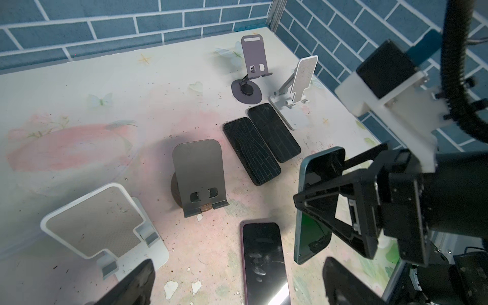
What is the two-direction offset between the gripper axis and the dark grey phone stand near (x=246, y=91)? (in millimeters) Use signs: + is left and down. -21, -44
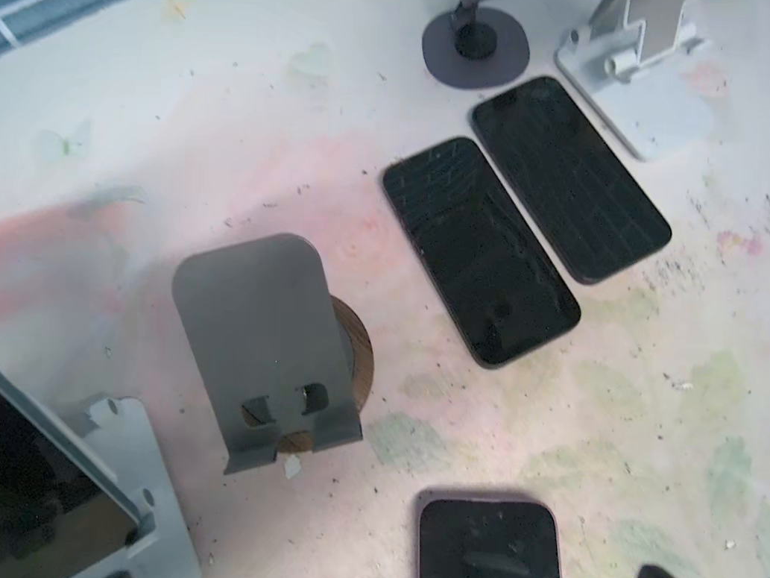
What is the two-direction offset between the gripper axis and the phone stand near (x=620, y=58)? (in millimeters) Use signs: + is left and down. -157, -66
